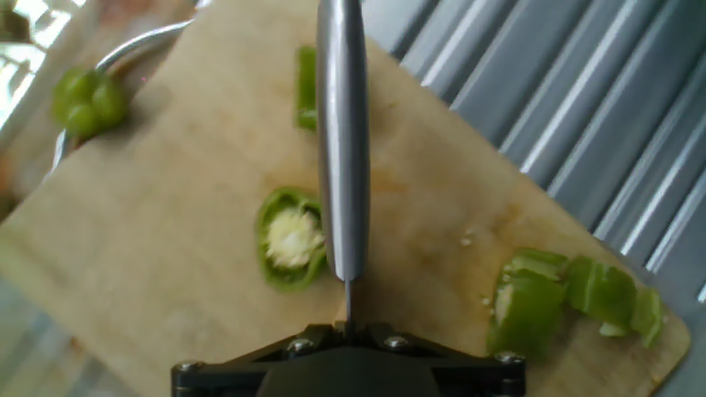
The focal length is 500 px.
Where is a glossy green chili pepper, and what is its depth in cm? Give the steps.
Position in the image: (288, 227)
Opposite edges: (284, 187), (295, 290)
Size in the image = sqrt((295 - 284)^2 + (290 - 187)^2) = 104 px
Physical size ≈ 5.5 cm
Distance = focal length * physical size / size in the image = 500 * 5.5 / 104 = 26.4 cm
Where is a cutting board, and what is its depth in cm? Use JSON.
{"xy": [128, 238], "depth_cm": 26.1}
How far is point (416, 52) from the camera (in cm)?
29.7
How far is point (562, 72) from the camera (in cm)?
30.3
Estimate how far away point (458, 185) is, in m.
0.275
